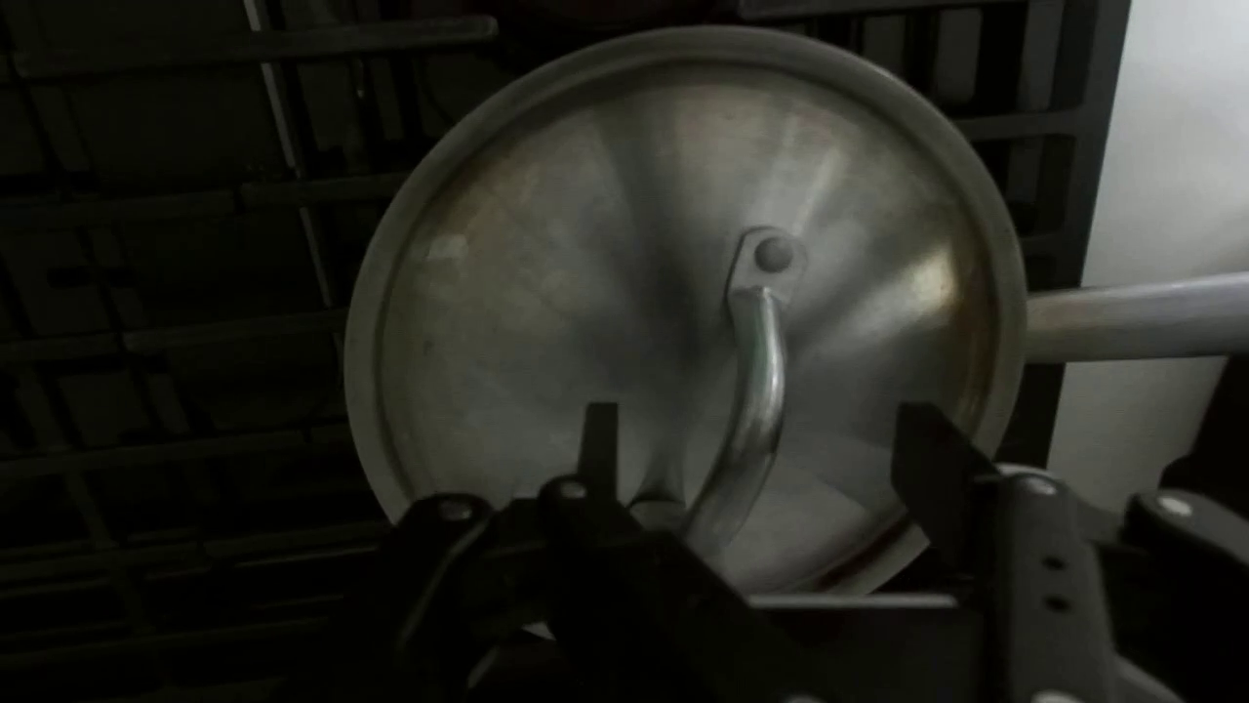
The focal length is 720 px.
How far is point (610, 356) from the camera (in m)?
0.19
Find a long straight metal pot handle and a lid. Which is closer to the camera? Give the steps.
Long straight metal pot handle: pixel (1182, 318), depth ≈ 20.4 cm
Lid: pixel (691, 135), depth ≈ 17.6 cm
Compare the depths: 17.6 < 20.4
Closer: lid
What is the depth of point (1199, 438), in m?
0.37
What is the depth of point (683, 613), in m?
0.09
